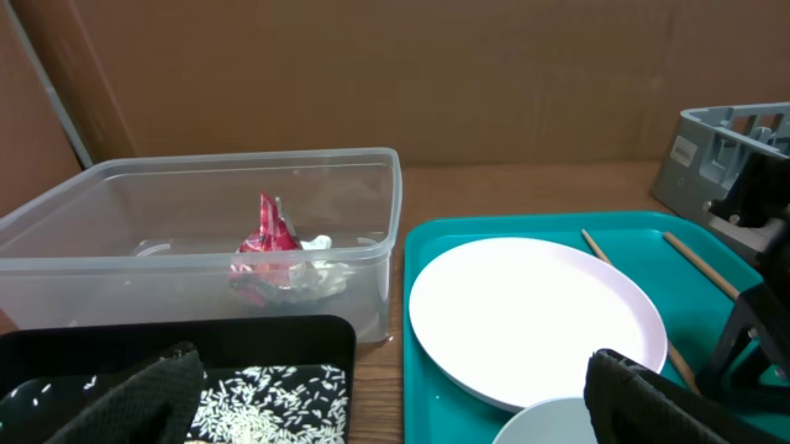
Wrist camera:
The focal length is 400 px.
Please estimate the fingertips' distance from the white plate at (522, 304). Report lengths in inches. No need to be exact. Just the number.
11
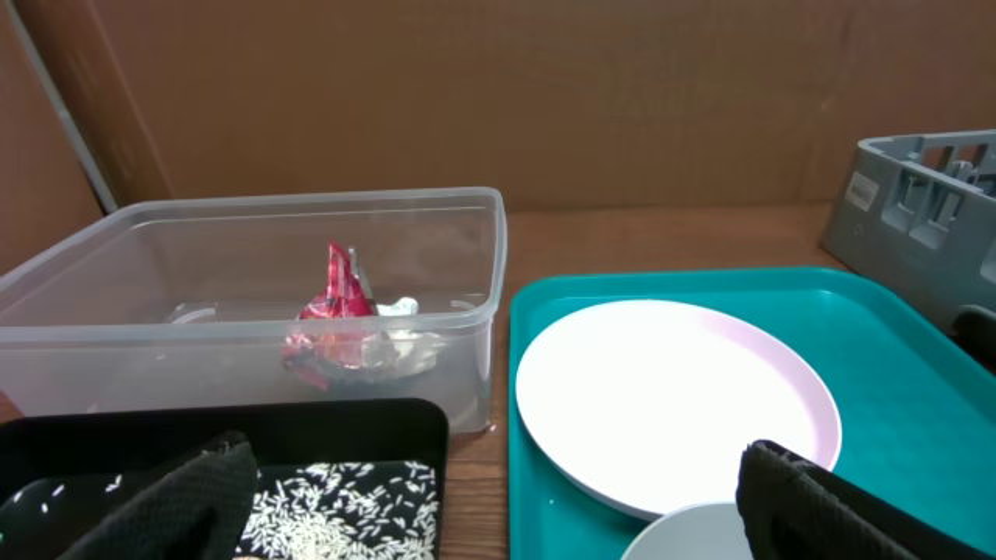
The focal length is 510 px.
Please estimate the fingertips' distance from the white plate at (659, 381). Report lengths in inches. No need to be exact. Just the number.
11
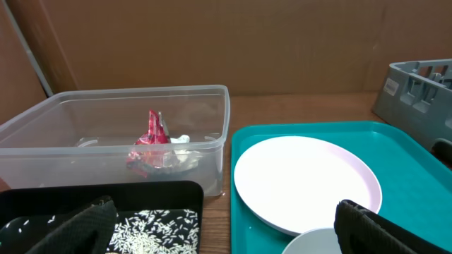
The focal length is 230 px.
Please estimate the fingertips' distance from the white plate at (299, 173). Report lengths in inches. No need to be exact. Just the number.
11
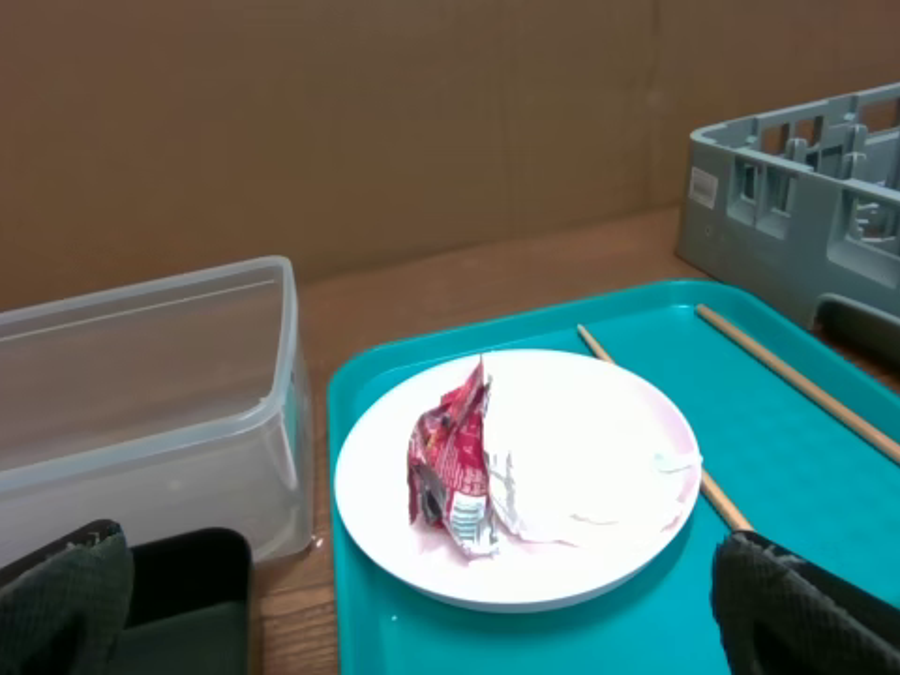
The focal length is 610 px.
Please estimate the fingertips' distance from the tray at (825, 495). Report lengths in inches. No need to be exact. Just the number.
11
